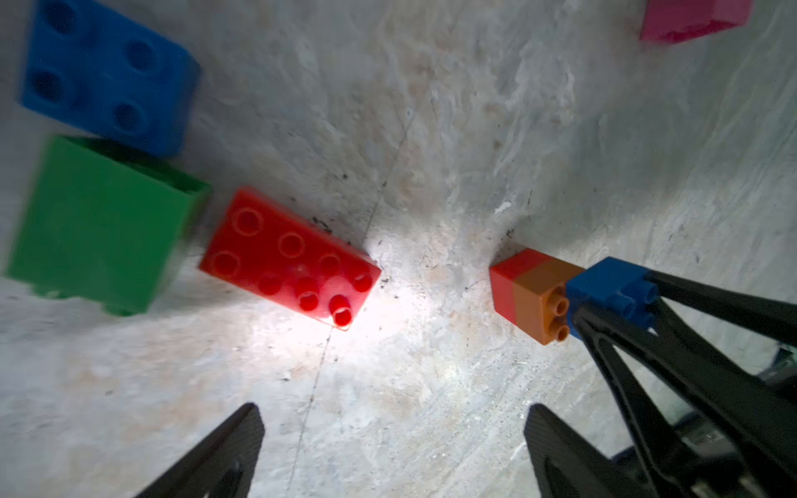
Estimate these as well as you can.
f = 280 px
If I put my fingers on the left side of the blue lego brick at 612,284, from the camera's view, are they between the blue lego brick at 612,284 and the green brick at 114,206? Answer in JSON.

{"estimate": "yes"}

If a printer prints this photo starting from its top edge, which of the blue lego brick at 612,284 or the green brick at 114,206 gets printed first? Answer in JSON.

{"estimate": "the green brick"}

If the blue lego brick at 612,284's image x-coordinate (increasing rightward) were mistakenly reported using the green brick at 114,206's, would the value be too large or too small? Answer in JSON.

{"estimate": "too small"}

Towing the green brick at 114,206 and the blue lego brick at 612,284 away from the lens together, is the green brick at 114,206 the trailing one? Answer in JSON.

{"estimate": "yes"}

